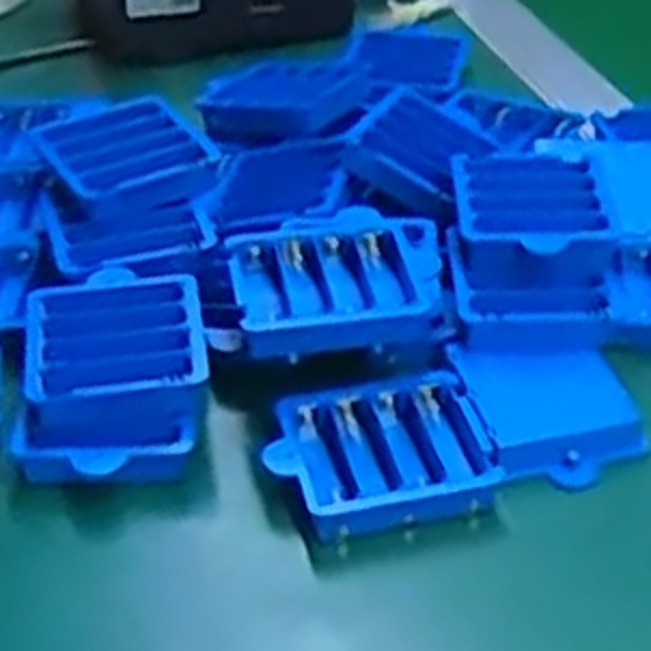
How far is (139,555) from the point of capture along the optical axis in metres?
0.46

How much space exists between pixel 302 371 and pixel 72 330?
0.282ft

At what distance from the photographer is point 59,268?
0.53 meters

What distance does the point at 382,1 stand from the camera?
79.4cm

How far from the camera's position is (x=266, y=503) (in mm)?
494

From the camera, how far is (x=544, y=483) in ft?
1.58

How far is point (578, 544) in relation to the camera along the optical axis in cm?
46.5

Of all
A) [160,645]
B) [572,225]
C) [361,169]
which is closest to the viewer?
[160,645]

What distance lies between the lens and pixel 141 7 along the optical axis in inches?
28.14

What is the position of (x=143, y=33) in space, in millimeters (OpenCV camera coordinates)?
(-95, -154, 730)

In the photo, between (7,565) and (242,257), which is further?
(242,257)

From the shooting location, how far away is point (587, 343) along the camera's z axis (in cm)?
52.3

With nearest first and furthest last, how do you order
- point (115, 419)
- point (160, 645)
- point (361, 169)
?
1. point (160, 645)
2. point (115, 419)
3. point (361, 169)

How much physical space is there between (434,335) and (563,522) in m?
0.09

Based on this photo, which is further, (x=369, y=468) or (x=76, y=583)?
(x=369, y=468)

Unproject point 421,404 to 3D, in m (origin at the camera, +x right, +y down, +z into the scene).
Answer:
(0.036, 0.029, 0.506)

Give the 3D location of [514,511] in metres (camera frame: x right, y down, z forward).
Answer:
(0.066, 0.065, 0.473)

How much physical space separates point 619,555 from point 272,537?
12.0 cm

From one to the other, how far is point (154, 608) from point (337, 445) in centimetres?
9.8

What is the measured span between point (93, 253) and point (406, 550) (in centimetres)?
18.0

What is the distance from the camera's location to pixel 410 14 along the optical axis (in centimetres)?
77.9

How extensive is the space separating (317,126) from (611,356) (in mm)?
188
